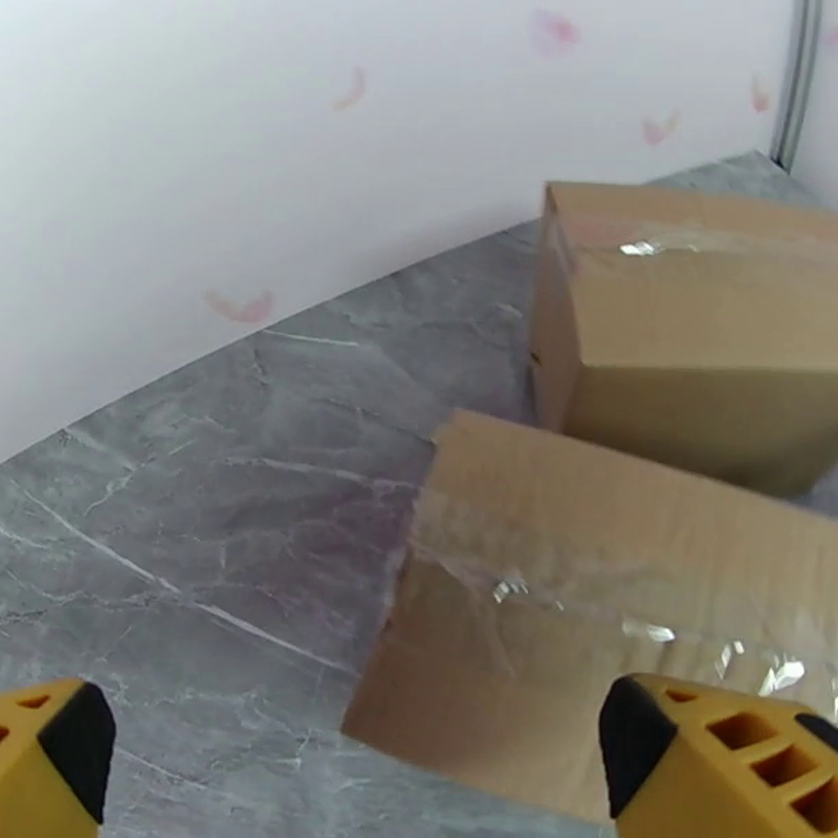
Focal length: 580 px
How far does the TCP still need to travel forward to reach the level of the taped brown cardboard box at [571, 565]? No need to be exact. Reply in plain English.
Counting only the direction the gripper points, the taped brown cardboard box at [571, 565] is ahead of the jaw tips by 0.09m.
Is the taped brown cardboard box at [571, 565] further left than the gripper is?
no
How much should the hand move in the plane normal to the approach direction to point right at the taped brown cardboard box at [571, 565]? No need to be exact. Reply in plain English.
In the gripper frame, pointing the fingers straight at the taped brown cardboard box at [571, 565] calls for a shift of 0.07m right and 0.04m down.
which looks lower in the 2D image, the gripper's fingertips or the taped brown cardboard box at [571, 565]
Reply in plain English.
The gripper's fingertips are lower in the 2D image.
